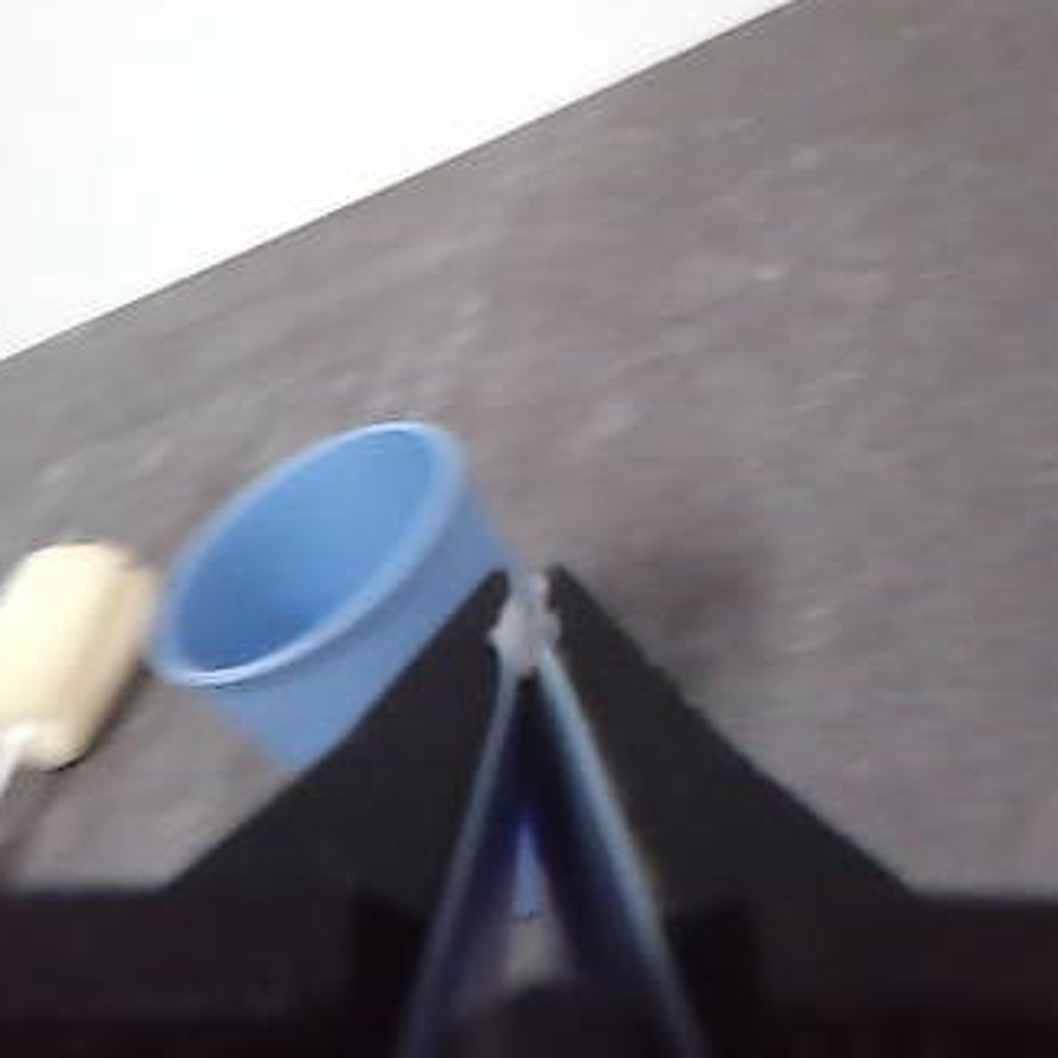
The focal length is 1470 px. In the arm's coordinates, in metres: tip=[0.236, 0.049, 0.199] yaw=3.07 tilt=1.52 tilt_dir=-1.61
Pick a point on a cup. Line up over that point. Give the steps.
Cup: at (321, 586)
Going straight down, the gripper lands: below the picture
Offset right in the picture: about -0.111 m
Offset up in the picture: about 0.209 m
Picture right, in the arm's axes = (cos(yaw), sin(yaw)) = (cos(3.07), sin(3.07)) = (-0.997, 0.072)
Picture up, in the arm's axes = (-sin(yaw), cos(yaw)) = (-0.072, -0.997)
Move = offset right * picture right + offset up * picture up = -0.111 * (-0.997, 0.072) + 0.209 * (-0.072, -0.997) = (0.096, -0.216) m
Target = tip + move = (0.236, 0.049) + (0.096, -0.216) = (0.332, -0.167) m
Length of the move = sqrt(0.096^2 + (-0.216)^2) = 0.236 m
Lined up before the move (within 0.02 m)? 0.236 >= 0.02, so no
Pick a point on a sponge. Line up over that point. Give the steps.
Sponge: at (53, 648)
Going straight down, the gripper lands: below the picture
Offset right in the picture: about -0.259 m
Offset up in the picture: about 0.318 m
Picture right, in the arm's axes = (cos(yaw), sin(yaw)) = (cos(3.07), sin(3.07)) = (-0.997, 0.072)
Picture up, in the arm's axes = (-sin(yaw), cos(yaw)) = (-0.072, -0.997)
Move = offset right * picture right + offset up * picture up = -0.259 * (-0.997, 0.072) + 0.318 * (-0.072, -0.997) = (0.235, -0.336) m
Target = tip + move = (0.236, 0.049) + (0.235, -0.336) = (0.471, -0.287) m
Length of the move = sqrt(0.235^2 + (-0.336)^2) = 0.410 m
Lined up before the move (within 0.02 m)? 0.410 >= 0.02, so no
